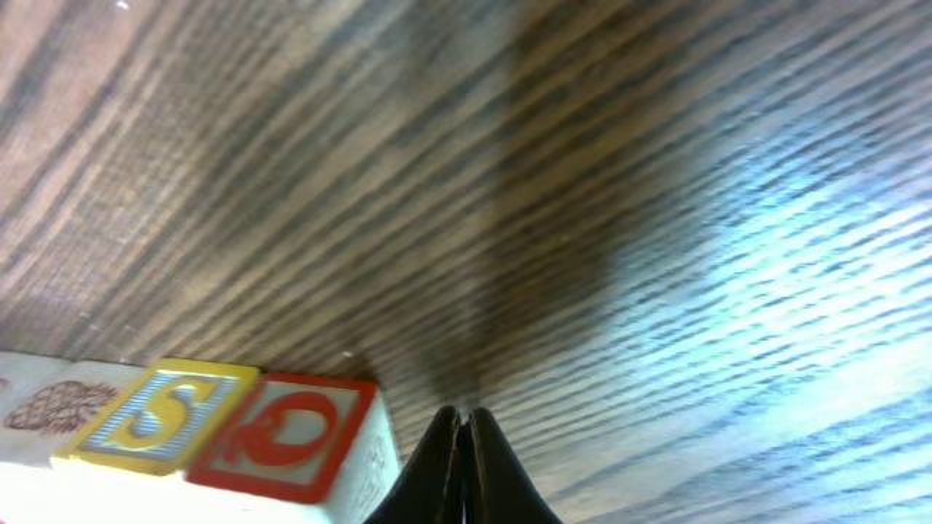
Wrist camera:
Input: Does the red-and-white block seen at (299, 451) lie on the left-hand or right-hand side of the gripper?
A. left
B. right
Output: A
